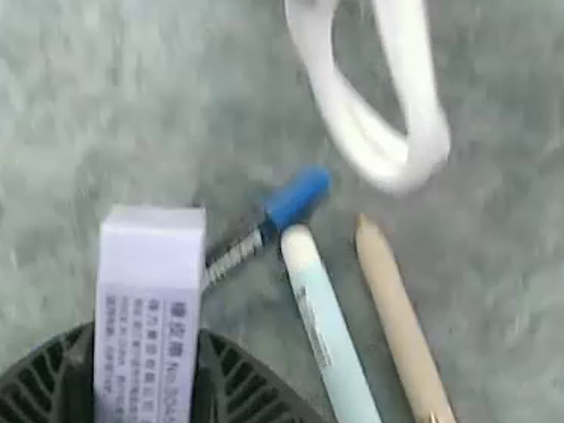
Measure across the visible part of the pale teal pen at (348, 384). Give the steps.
Physical span ≈ 1.2 cm
Opposite edges: (326, 392), (365, 378)
Span in pixels = √((365 − 326)² + (392 − 378)²) = 41 px
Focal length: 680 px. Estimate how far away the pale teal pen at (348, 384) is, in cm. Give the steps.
Distance = focal length × physical span ÷ span in pixels = 680 × 1.2 ÷ 41 = 19.9 cm
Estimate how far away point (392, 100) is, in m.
0.255
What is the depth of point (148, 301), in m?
0.115
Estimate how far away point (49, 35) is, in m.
0.283
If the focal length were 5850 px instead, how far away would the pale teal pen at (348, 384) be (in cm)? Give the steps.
Distance = focal length × physical span ÷ span in pixels = 5850 × 1.2 ÷ 41 = 171.2 cm
